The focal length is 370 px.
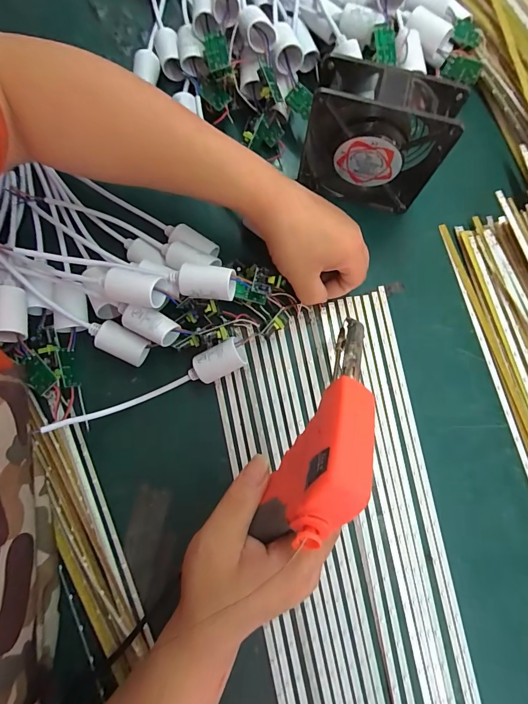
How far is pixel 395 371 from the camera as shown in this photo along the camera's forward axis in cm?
36.4

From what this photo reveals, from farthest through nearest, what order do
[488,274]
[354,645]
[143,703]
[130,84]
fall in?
[488,274] → [354,645] → [130,84] → [143,703]

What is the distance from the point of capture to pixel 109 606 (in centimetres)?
30.3

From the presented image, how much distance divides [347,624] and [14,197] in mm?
501

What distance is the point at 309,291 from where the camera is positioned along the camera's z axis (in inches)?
13.05

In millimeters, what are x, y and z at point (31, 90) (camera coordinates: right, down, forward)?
(-170, -191, 272)

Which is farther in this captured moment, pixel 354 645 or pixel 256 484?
pixel 354 645

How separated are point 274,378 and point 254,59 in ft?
1.057

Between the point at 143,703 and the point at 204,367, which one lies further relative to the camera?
the point at 204,367

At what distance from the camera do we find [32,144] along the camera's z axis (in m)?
0.305

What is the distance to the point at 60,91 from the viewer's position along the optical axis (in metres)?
0.271

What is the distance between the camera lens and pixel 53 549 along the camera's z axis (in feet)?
1.000

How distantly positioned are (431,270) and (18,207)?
1.381 ft

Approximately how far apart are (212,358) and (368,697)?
0.311 metres

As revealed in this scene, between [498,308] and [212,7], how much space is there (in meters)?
0.412

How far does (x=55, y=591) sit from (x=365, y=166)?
17.88 inches

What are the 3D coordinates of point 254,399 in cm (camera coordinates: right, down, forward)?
(-0.9, 4.4, 35.2)

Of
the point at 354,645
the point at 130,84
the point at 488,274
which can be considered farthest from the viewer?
the point at 488,274

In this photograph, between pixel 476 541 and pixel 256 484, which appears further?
pixel 476 541

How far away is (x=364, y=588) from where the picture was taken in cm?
32.0

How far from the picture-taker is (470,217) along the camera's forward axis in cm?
39.8

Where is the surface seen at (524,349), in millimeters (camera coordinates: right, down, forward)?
(253, -2, 363)

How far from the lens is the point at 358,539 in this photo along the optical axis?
12.97 inches
